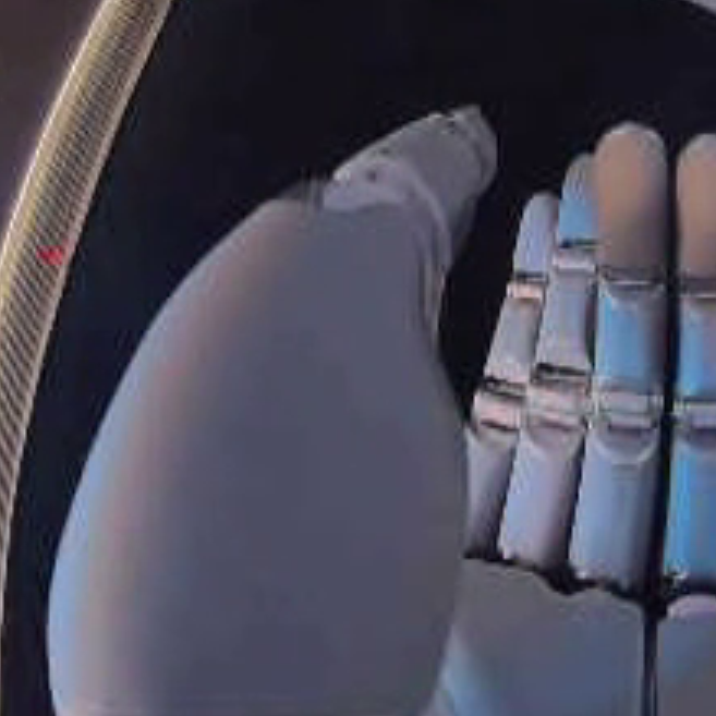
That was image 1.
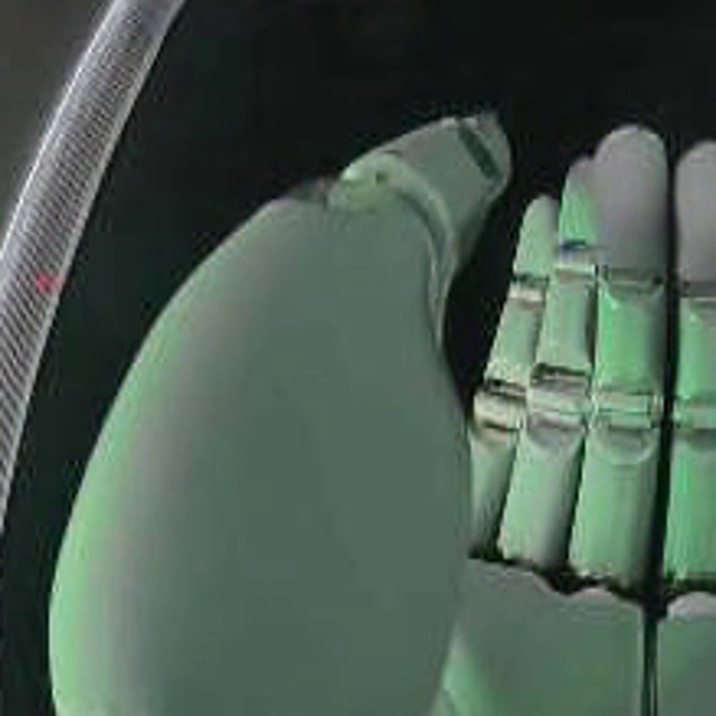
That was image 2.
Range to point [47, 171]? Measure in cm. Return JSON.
{"value_cm": 99.6}
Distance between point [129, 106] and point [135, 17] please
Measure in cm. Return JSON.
{"value_cm": 26.7}
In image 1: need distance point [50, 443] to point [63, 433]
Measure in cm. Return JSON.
{"value_cm": 6.1}
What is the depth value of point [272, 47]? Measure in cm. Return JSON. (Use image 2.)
{"value_cm": 99.0}
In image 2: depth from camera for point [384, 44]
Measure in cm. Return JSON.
{"value_cm": 83.1}
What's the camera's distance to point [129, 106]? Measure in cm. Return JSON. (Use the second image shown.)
{"value_cm": 118.8}
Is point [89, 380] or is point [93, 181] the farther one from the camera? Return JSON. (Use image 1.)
{"value": "point [93, 181]"}
